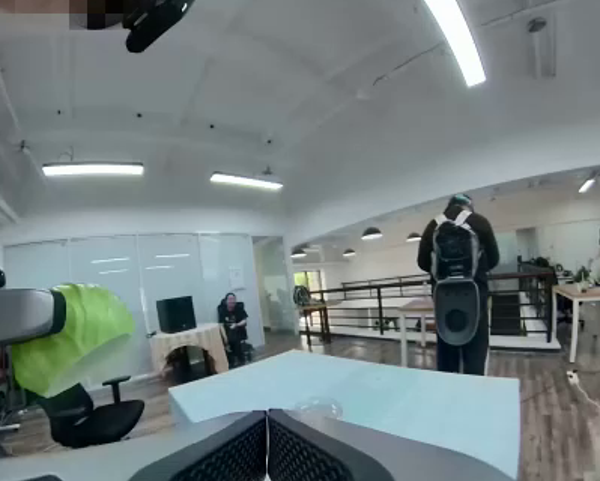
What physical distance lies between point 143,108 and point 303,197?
329.0cm

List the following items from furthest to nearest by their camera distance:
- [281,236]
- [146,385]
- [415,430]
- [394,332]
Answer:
1. [281,236]
2. [394,332]
3. [146,385]
4. [415,430]

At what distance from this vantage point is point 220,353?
2.705 metres

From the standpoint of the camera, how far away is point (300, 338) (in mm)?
4366

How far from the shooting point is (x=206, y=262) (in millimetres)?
3949

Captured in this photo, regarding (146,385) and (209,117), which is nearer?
(146,385)

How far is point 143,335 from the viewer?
9.440 feet

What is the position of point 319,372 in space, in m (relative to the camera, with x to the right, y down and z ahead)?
(0.102, 0.595, 0.929)

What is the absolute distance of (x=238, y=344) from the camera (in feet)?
10.646

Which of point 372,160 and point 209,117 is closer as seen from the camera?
point 209,117

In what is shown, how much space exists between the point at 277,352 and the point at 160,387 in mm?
2012

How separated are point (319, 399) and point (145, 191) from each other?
4.270 m

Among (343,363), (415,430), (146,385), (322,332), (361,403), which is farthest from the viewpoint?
(322,332)

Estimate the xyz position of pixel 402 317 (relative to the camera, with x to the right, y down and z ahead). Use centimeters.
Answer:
(117.3, 82.3, 238.2)

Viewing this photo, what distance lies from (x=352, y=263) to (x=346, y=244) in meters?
0.575

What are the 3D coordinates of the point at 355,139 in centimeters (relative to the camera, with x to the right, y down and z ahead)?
(97.6, -179.7, 402.8)

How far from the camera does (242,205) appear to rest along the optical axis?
4.721 m

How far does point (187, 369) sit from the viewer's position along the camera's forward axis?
2.909 m

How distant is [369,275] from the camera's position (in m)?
6.257

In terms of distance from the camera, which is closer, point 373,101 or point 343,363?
point 343,363

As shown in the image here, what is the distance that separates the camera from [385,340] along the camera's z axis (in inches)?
137.58

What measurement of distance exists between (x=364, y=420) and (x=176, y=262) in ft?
12.708

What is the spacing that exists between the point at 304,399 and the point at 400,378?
0.392 metres
